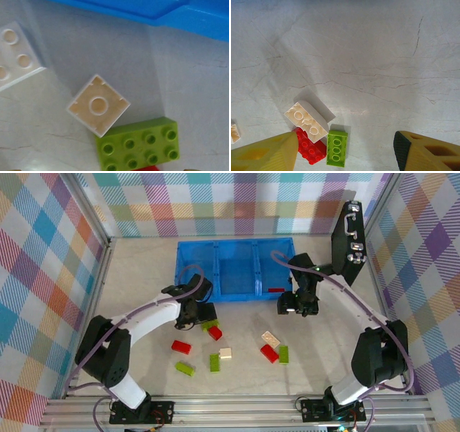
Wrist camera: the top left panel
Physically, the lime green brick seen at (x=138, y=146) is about 61 millimetres in length.
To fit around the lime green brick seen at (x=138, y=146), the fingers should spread 35 millimetres.
